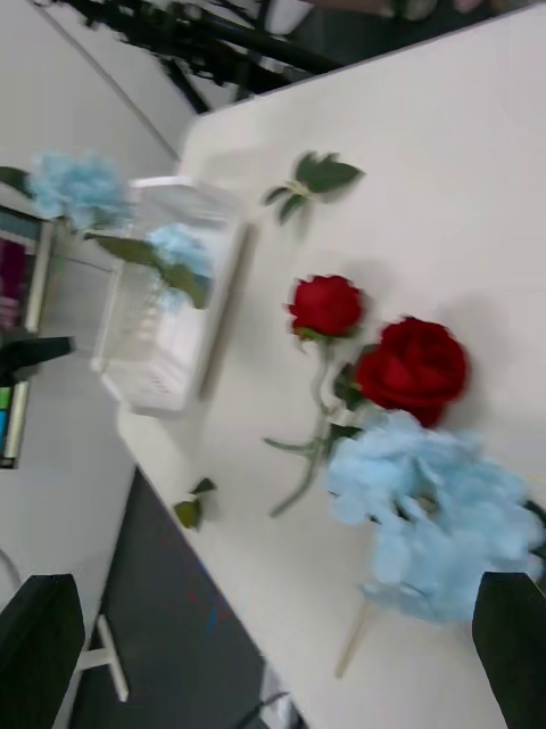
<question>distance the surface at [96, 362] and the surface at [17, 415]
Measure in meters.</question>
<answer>1.061 m</answer>
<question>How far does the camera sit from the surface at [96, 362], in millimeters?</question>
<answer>861 mm</answer>
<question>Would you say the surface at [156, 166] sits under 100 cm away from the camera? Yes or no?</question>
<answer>No</answer>
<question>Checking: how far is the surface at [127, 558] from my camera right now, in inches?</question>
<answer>105.6 in</answer>
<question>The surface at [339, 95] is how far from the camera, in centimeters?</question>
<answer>57.6 cm</answer>
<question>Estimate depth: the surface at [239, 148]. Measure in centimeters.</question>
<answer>77.2 cm</answer>
